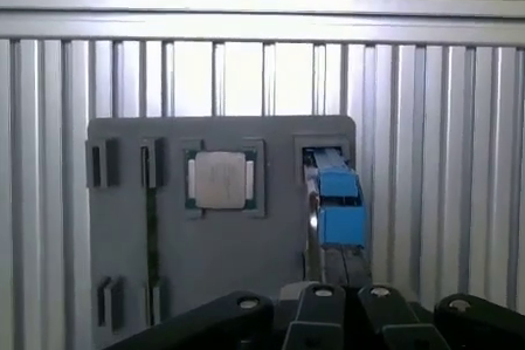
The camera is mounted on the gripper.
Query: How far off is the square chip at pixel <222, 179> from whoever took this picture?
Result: 34.2 centimetres
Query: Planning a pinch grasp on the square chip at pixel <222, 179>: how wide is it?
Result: 5.0 centimetres
